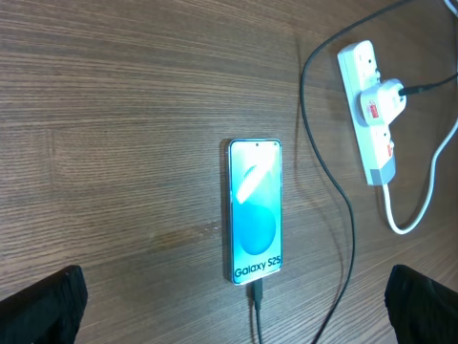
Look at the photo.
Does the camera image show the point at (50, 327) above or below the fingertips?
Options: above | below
below
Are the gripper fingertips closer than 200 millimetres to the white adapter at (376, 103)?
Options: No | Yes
No
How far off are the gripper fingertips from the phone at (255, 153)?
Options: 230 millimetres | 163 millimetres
230 millimetres
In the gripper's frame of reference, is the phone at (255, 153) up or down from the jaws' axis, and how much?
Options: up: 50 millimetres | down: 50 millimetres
down: 50 millimetres
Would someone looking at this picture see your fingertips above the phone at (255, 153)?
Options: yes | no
no
